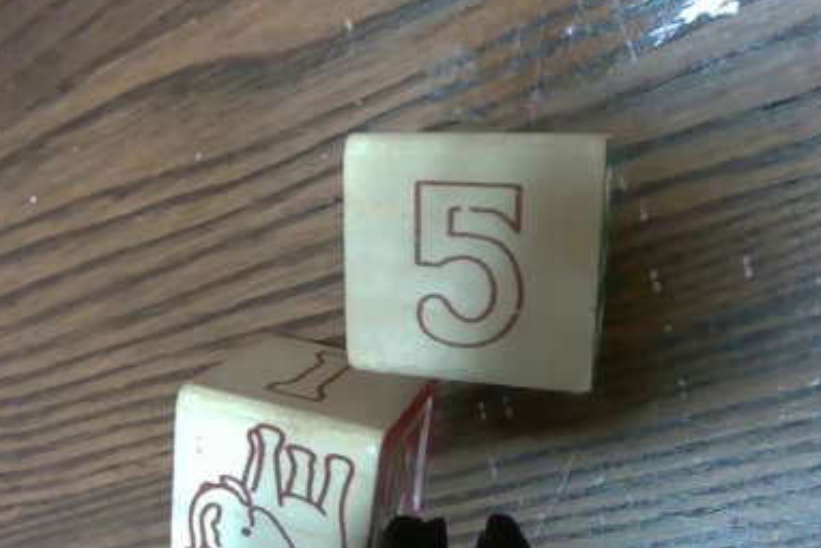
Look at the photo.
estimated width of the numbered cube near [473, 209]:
1.2 inches
